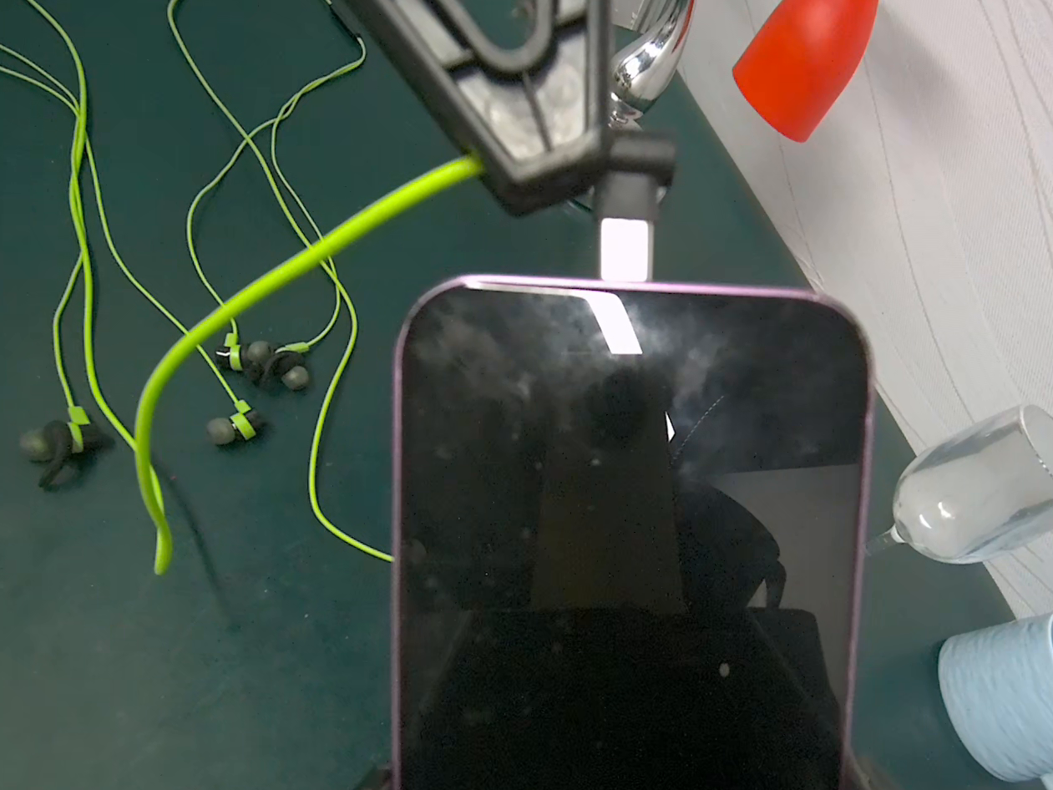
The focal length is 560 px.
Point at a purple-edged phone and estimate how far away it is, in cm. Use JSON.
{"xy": [632, 432], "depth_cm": 7.9}
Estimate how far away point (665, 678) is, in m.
0.08
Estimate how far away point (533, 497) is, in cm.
7.8
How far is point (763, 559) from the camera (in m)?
0.08
